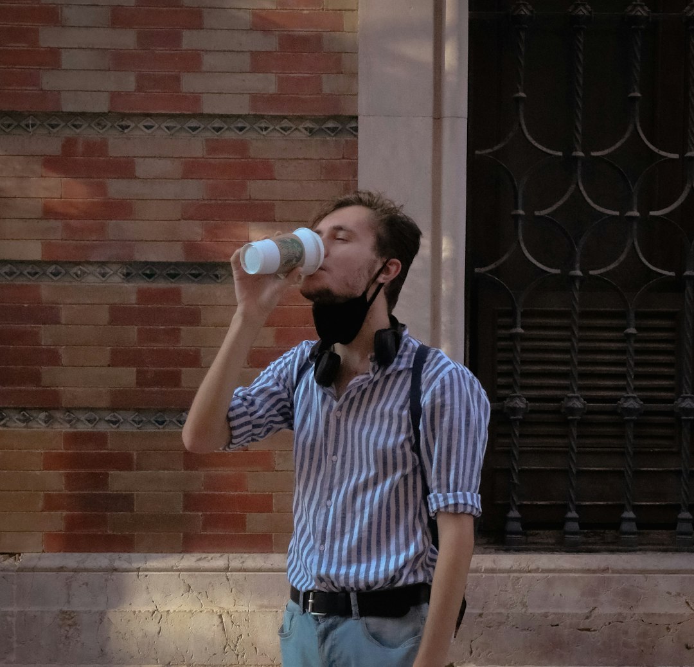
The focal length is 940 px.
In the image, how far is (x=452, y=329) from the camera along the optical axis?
4324 millimetres

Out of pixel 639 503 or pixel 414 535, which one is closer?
pixel 414 535

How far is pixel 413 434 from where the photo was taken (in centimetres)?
216

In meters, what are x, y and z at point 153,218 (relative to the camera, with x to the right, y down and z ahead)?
(-0.89, -0.53, 4.32)

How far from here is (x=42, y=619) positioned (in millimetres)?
4289

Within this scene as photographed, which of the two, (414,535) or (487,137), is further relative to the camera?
(487,137)

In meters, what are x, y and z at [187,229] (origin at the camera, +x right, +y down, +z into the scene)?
(-0.73, -0.48, 4.32)

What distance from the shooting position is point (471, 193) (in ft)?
15.5

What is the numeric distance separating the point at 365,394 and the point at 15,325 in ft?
8.56

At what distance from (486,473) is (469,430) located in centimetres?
268

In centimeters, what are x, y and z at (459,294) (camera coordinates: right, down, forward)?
(52, -18, 434)

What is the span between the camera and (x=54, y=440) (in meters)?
4.33

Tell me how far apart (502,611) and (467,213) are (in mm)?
1930

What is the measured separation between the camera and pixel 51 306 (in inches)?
170

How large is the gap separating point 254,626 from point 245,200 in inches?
77.0

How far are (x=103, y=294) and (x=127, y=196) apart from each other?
462 millimetres

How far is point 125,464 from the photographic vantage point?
4.35m

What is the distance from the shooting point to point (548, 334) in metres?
4.66

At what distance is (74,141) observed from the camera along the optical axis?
4293 mm

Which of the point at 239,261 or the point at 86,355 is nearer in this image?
the point at 239,261

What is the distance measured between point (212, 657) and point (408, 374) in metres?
2.61
